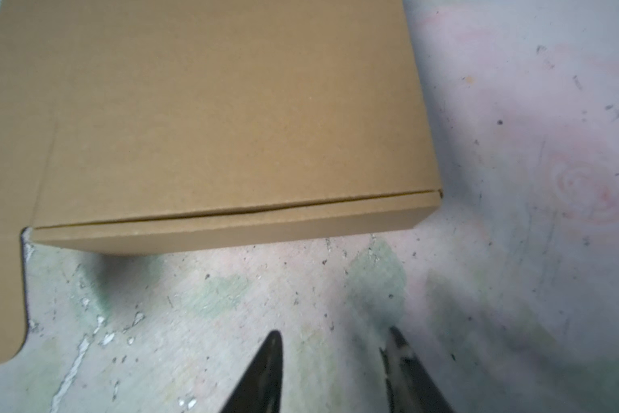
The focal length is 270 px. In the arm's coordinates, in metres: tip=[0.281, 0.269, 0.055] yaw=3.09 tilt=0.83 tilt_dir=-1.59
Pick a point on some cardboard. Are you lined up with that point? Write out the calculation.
Cardboard: pixel (192, 103)
Going straight down, the gripper lands at: (330, 329)
Gap right in the image ≈ -0.060 m
Gap up in the image ≈ 0.086 m
Image right, in the arm's axes = (cos(yaw), sin(yaw)) = (cos(3.09), sin(3.09)) = (-0.999, 0.052)
Image up, in the arm's axes = (-sin(yaw), cos(yaw)) = (-0.052, -0.999)
Move = gap right × image right + gap up × image up = -0.060 × (-0.999, 0.052) + 0.086 × (-0.052, -0.999) = (0.055, -0.089) m
Target = tip + move = (0.281, 0.269) + (0.055, -0.089) = (0.336, 0.180) m
Length of the move = √(0.055² + (-0.089)²) = 0.105 m
Lined up (within 0.02 m)? 0.105 ≥ 0.02, so no
